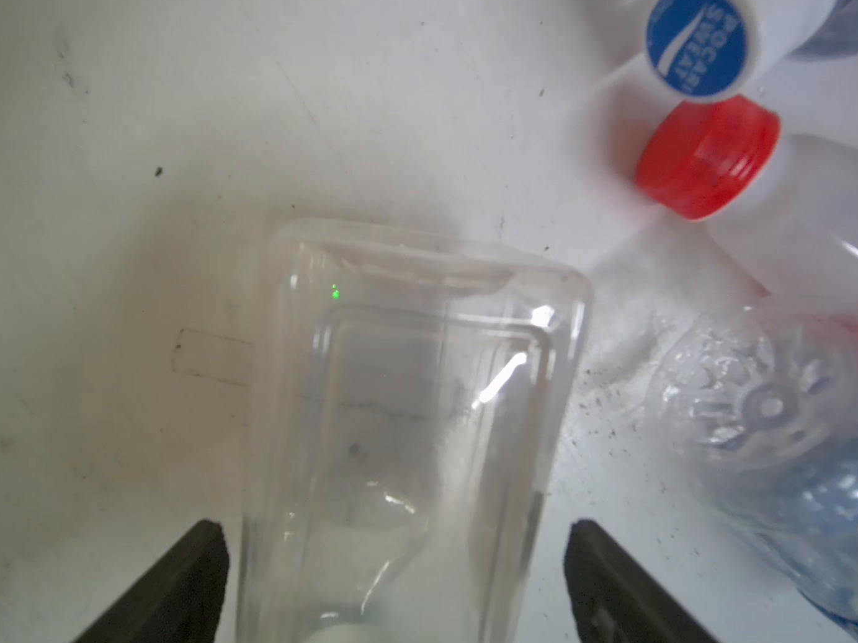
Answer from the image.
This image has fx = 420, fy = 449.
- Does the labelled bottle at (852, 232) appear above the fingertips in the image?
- yes
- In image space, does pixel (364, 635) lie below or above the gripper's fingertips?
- below
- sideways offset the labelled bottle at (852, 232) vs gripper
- right: 113 millimeters
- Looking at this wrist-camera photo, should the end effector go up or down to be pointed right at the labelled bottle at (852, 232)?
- up
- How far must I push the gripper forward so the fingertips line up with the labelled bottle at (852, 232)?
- approximately 38 millimeters
